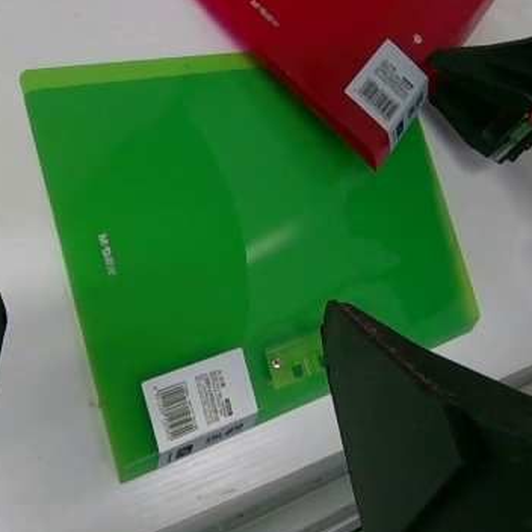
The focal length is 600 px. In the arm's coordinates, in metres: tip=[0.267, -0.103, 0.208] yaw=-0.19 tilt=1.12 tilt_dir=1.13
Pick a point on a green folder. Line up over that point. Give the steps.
Green folder: at (228, 224)
Where the gripper would land: (10, 331)
Offset right in the image: about 0.135 m
Offset up in the image: about 0.072 m
Image right, in the arm's axes = (cos(yaw), sin(yaw)) = (cos(-0.19), sin(-0.19)) = (0.982, -0.189)
Image up, in the arm's axes = (-sin(yaw), cos(yaw)) = (0.189, 0.982)
Move = offset right * image right + offset up * image up = 0.135 * (0.982, -0.189) + 0.072 * (0.189, 0.982) = (0.146, 0.045) m
New position = tip + move = (0.267, -0.103) + (0.146, 0.045) = (0.413, -0.058) m
Length of the move = sqrt(0.146^2 + 0.045^2) = 0.153 m
Lined up before the move (within 0.02 m)? 0.153 >= 0.02, so no
